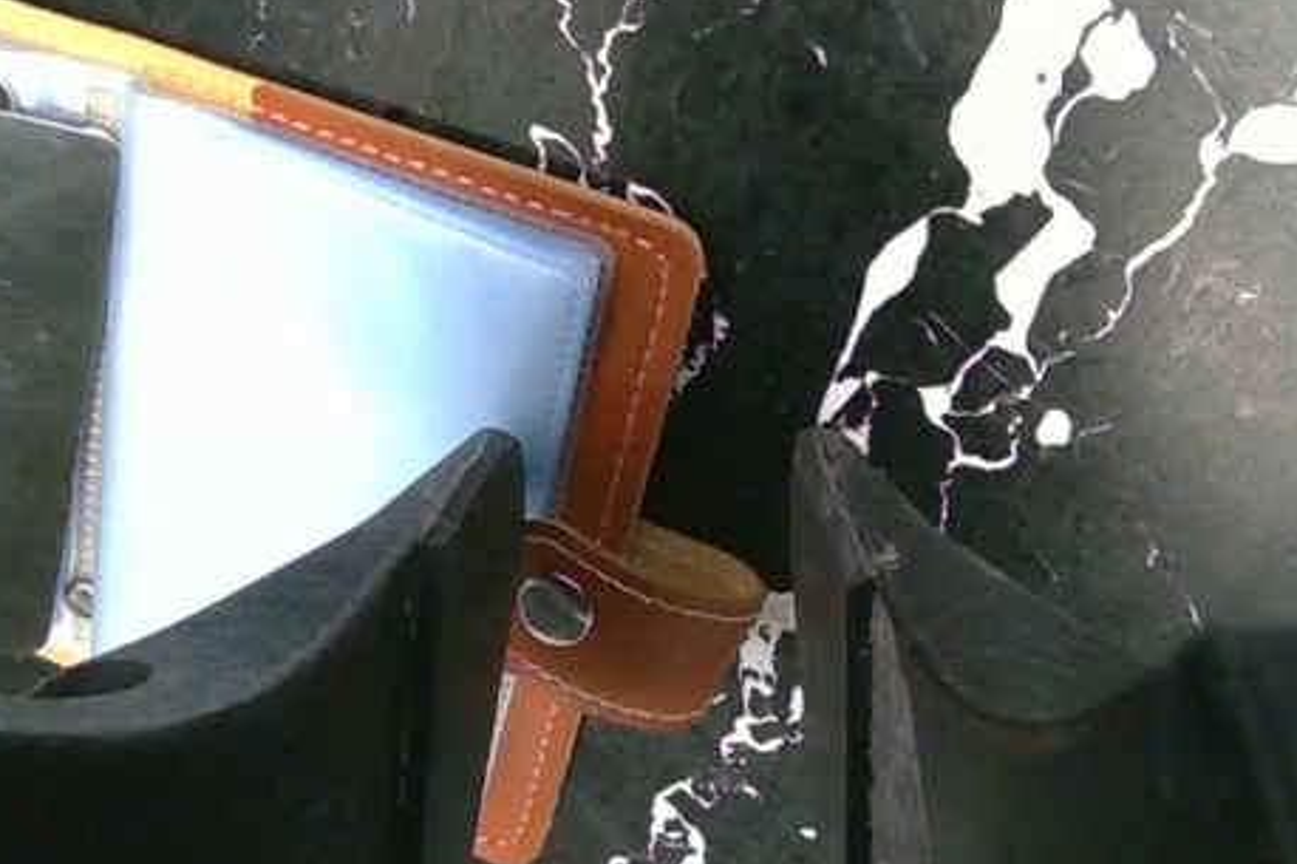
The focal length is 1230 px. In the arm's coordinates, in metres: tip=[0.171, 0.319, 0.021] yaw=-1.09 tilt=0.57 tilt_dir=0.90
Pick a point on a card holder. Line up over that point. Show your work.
Card holder: pixel (675, 596)
Spot straight below the gripper: (655, 451)
Gap right in the picture ≈ 0.004 m
Gap up in the picture ≈ -0.016 m
Picture right, in the arm's axes = (cos(yaw), sin(yaw)) = (cos(-1.09), sin(-1.09)) = (0.462, -0.887)
Picture up, in the arm's axes = (-sin(yaw), cos(yaw)) = (0.887, 0.462)
Move = gap right × picture right + gap up × picture up = 0.004 × (0.462, -0.887) + (-0.016) × (0.887, 0.462) = (-0.012, -0.011) m
New position = tip + move = (0.171, 0.319) + (-0.012, -0.011) = (0.159, 0.308) m
Distance to move = √((-0.012)² + (-0.011)²) = 0.016 m
Lined up before the move (within 0.02 m)? 0.016 < 0.02, so yes
